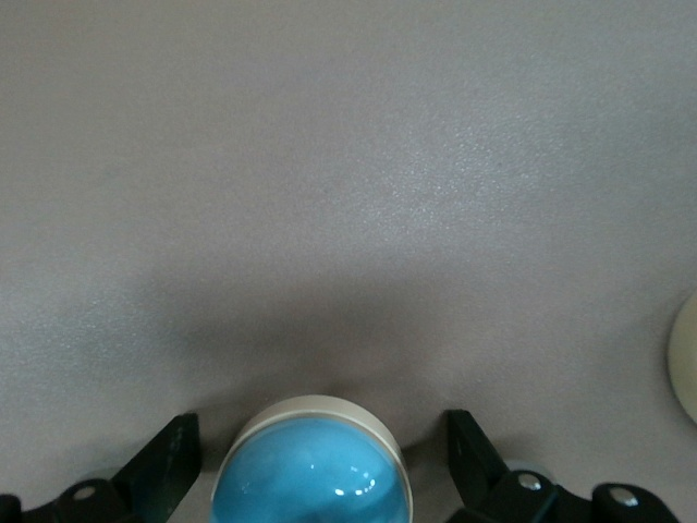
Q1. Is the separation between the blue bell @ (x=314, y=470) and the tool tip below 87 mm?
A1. yes

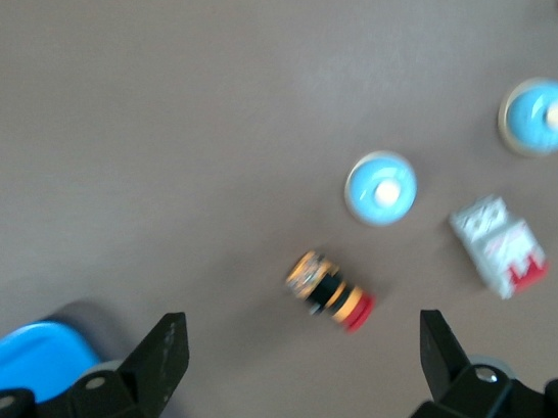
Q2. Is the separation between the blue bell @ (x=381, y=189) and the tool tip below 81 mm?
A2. no

